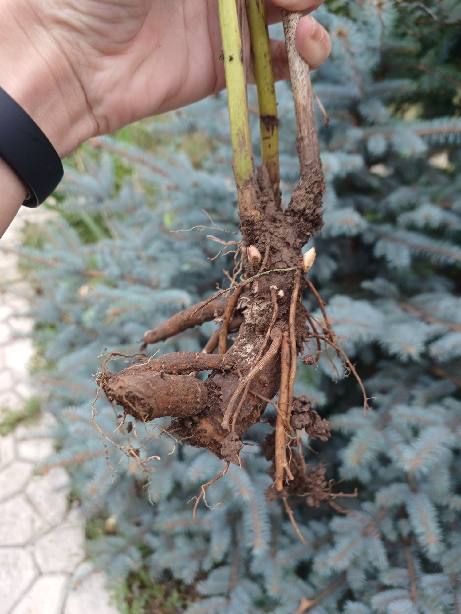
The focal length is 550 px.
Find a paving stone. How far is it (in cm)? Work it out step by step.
Pixel: (49, 494)
Edges: (49, 469), (53, 524)
Apparent size = √((53 - 49)² + (524 - 469)²) = 55 px
Actual size ≈ 17.0 cm
Distance from the camera = focal length · actual size / apparent size = 550 · 17.0 / 55 = 170.0 cm
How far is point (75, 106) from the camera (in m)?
0.992
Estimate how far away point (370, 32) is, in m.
1.210
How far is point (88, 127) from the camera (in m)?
1.044
